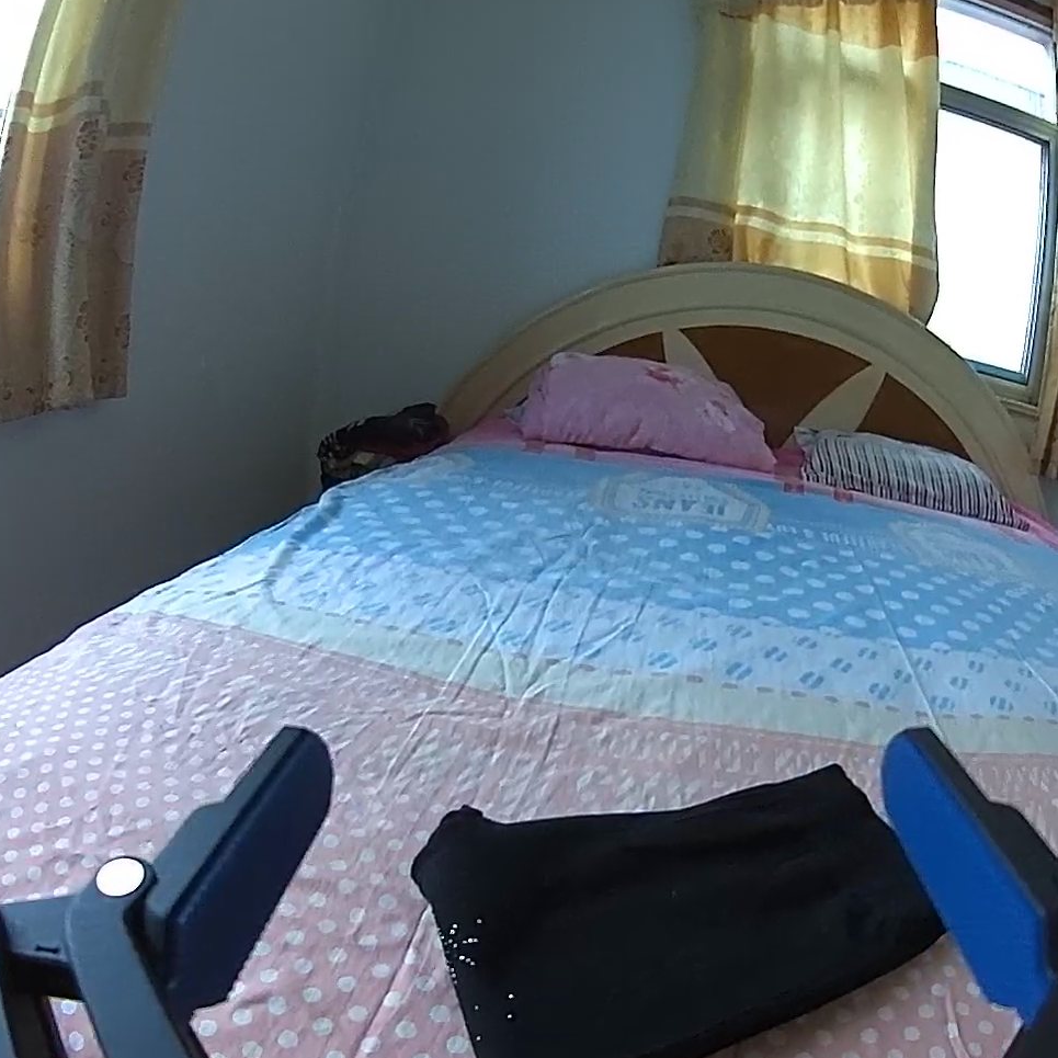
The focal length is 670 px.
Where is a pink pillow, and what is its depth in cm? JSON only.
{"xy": [624, 405], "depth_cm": 152.0}
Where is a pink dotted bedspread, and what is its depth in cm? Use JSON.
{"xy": [76, 761], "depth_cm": 33.4}
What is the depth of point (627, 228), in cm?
183.9
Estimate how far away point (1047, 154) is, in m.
1.60
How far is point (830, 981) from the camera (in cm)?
26.5
